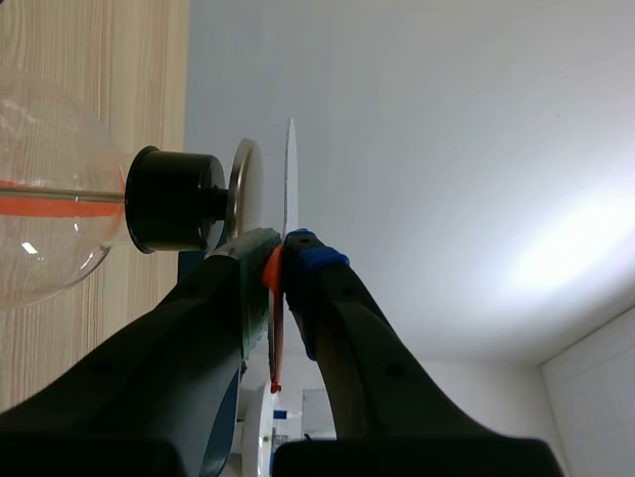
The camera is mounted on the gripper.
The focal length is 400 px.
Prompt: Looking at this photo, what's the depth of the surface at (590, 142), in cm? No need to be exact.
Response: about 114 centimeters

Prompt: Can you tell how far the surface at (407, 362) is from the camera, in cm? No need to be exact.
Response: about 7 centimeters

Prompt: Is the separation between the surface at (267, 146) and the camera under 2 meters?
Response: yes

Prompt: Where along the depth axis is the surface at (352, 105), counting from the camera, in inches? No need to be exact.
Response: about 41 inches

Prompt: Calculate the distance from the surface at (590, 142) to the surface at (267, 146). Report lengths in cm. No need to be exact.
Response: about 94 centimeters

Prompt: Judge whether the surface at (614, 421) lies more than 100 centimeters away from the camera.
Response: yes

